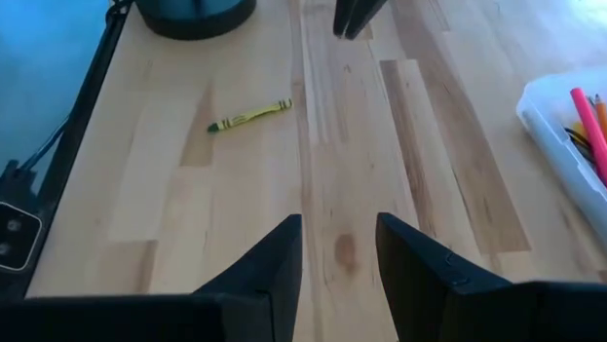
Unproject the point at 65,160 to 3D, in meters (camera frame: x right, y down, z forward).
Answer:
(-0.232, -0.010, 0.307)

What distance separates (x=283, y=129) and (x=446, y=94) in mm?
182

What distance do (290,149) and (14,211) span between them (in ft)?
0.744

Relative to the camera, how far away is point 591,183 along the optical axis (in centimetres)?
24.8

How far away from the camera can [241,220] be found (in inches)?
10.76

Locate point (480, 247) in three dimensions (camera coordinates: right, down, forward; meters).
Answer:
(0.147, 0.063, 0.256)

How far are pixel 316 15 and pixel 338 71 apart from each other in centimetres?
10.9

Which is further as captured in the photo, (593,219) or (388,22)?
(388,22)

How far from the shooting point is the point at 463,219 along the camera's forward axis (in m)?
0.269

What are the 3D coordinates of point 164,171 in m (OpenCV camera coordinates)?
(-0.132, 0.001, 0.299)

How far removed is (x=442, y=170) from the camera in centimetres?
29.3

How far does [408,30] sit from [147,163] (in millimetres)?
342

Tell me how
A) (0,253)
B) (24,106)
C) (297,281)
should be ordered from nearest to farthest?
(297,281) < (0,253) < (24,106)

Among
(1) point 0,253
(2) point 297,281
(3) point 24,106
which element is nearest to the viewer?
(2) point 297,281

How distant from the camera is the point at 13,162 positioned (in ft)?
0.849

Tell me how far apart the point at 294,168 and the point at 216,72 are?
0.158m

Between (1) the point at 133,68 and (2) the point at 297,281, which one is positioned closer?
(2) the point at 297,281

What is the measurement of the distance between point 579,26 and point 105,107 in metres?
0.576

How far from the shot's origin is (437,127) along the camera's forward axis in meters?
0.319

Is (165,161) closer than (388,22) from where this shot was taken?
Yes

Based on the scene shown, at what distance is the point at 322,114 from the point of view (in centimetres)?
33.0

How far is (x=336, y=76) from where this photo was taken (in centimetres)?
35.8

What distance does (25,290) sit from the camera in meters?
0.249
